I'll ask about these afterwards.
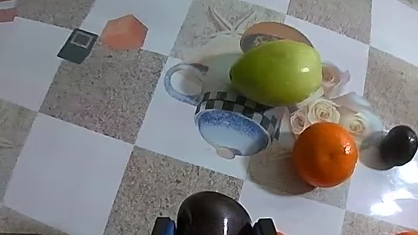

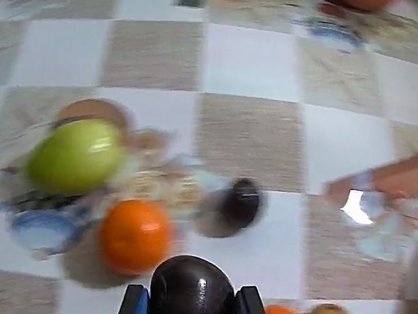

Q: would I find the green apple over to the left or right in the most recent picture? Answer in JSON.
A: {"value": "left"}
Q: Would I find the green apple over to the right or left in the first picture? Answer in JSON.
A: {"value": "right"}
